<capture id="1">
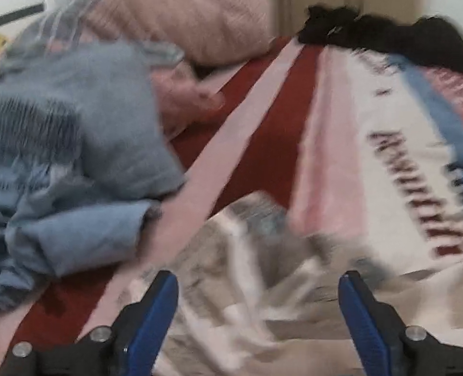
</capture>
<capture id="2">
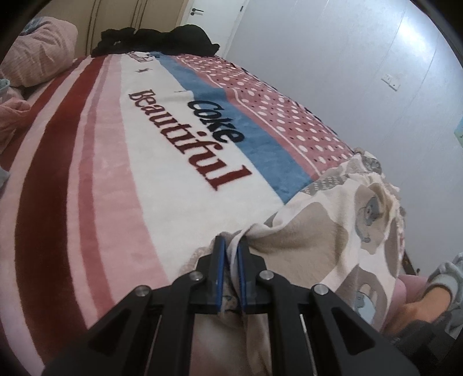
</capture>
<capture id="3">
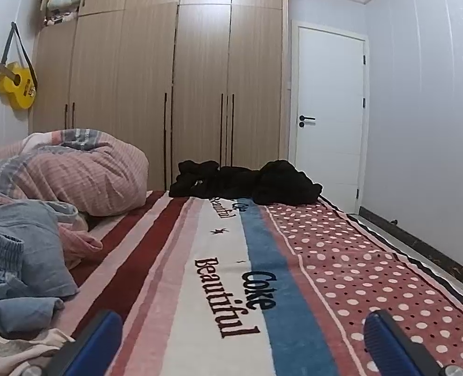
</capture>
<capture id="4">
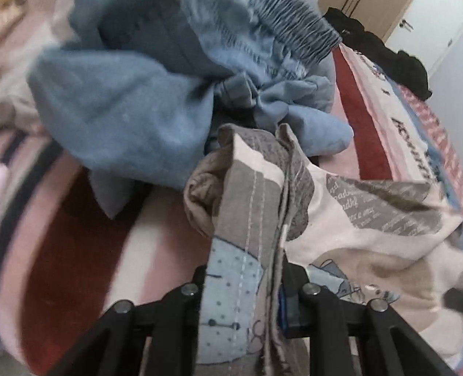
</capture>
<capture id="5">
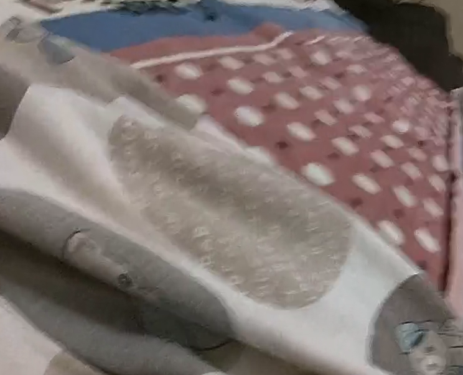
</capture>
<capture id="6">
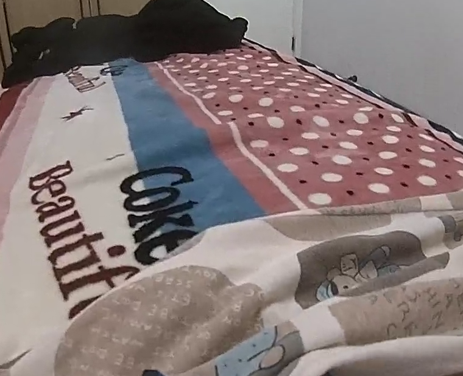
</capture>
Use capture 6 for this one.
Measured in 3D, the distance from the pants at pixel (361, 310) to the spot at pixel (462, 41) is 1844 millimeters.
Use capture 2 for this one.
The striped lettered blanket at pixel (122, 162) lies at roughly 164 millimeters from the camera.
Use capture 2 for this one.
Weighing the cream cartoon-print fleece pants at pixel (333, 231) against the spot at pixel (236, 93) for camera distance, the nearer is the cream cartoon-print fleece pants at pixel (333, 231).
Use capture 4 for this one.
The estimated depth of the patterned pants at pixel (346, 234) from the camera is 144 millimeters.
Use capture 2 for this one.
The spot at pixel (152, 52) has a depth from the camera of 568 millimeters.
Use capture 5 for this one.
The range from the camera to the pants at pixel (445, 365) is 137 millimeters.
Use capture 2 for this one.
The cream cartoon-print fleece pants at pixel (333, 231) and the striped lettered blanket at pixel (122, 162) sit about 218 millimeters from each other.
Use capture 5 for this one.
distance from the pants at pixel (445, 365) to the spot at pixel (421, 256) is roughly 98 millimeters
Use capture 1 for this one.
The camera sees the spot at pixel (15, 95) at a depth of 214 millimeters.
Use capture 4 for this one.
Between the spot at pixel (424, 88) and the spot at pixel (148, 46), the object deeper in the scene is the spot at pixel (424, 88).
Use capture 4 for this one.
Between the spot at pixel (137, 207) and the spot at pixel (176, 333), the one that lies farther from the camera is the spot at pixel (137, 207).
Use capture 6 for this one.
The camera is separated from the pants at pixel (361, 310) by 151 millimeters.
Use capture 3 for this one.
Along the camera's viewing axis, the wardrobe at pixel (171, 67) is 2030 millimeters out.
